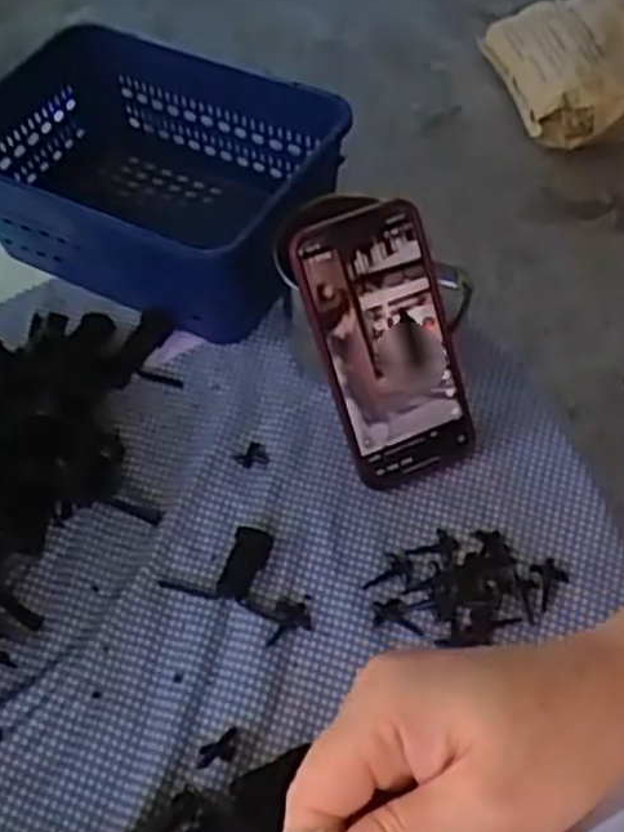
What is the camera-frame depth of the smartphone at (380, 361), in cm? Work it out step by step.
Edges: (346, 211), (430, 470)
True span across the line of sight ≈ 15.7 cm
Span in pixels = √((430 - 346)² + (470 - 211)²) = 272 px
Focal length ≈ 930 px
Distance = focal length · true span / span in pixels = 930 · 15.7 / 272 = 53.7 cm
